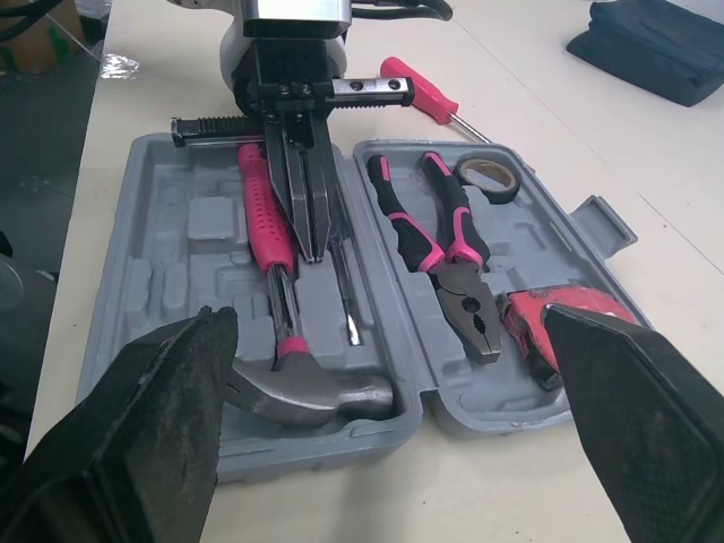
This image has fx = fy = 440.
1. I need the depth offset of point column 670, row 48 relative to the black tape roll at column 489, row 172, please. Use a full sentence.
Compared with the black tape roll at column 489, row 172, point column 670, row 48 is farther from the lens by 7.2in.
2. What distance separates the black tape roll at column 489, row 172 from point column 637, row 313? Reply in plain English.
Straight-line distance, the black tape roll at column 489, row 172 to point column 637, row 313: 5.3in.
3. Could you check if point column 315, row 467 is closer to the camera than 3.1in?
no
4. What is the true 3D distance from point column 670, row 48 to point column 342, row 258? Use a full sentence.
distance from point column 670, row 48 to point column 342, row 258 is roughly 19.9in
